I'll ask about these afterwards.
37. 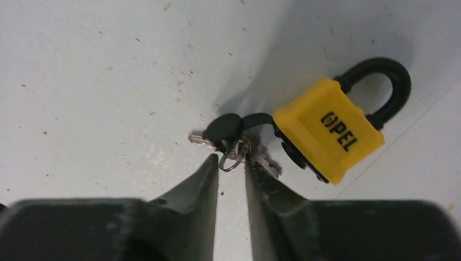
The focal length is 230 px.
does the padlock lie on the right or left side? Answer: Right.
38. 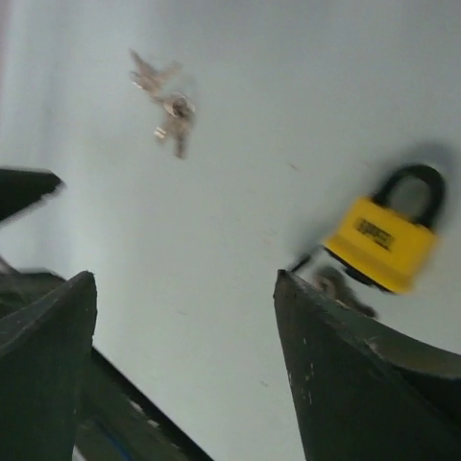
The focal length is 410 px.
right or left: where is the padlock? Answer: Right.
